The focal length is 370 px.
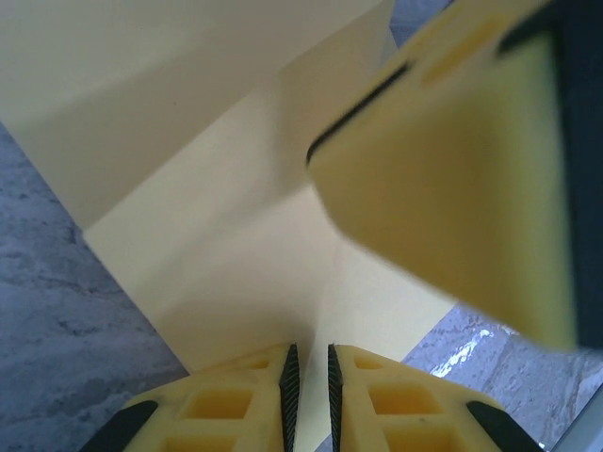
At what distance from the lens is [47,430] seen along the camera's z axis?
0.07 meters

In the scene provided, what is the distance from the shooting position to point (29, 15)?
0.07 m

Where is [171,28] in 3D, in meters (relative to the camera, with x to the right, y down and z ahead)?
(-0.028, -0.042, 0.078)

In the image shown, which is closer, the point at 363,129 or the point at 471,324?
the point at 363,129

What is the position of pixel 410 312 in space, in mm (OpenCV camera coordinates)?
(32, 26, 114)

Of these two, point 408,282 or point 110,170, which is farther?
point 408,282

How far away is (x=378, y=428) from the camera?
0.181 ft

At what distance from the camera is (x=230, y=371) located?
7.4 cm

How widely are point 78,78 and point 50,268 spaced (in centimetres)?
3.7

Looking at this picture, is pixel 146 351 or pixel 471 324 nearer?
pixel 146 351

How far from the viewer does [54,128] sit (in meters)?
0.07

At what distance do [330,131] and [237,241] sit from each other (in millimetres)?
38

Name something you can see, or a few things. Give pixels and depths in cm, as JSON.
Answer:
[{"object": "paper", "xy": [218, 235], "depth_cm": 8.4}]

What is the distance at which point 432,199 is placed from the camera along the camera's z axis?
0.136 ft

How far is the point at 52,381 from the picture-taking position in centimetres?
7.0

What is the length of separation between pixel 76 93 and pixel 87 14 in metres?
0.01

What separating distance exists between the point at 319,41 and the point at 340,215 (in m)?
0.06

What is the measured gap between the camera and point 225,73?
0.08 m
